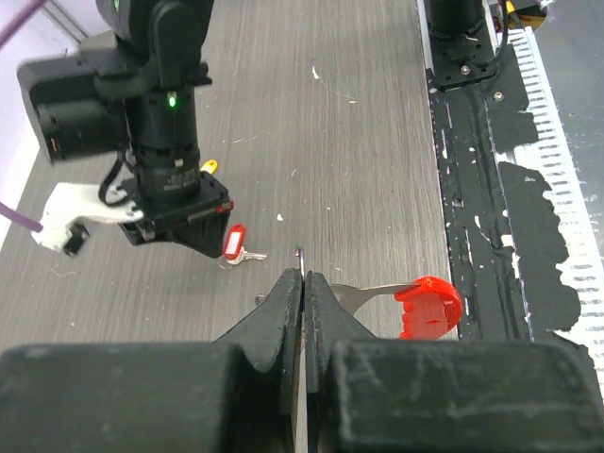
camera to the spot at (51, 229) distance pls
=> The depth is 33 centimeters.
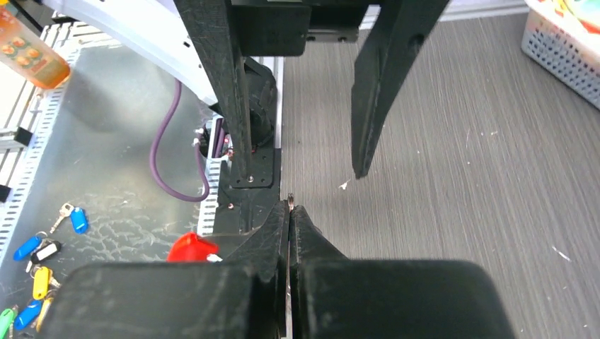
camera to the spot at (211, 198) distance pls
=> The depth is 49 centimeters.
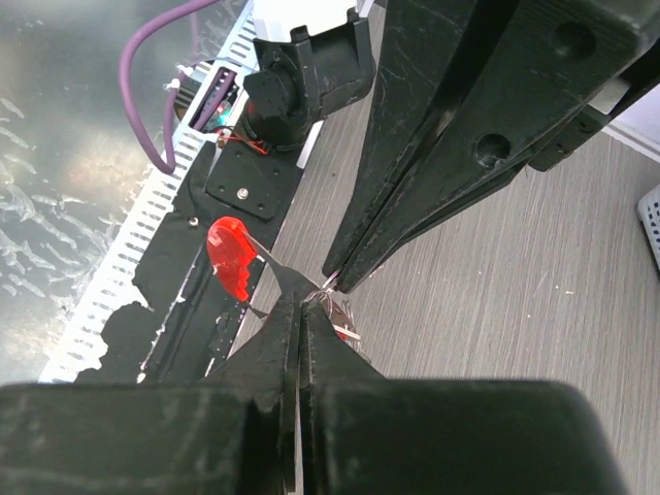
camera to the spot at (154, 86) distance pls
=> The depth is 42 centimeters.
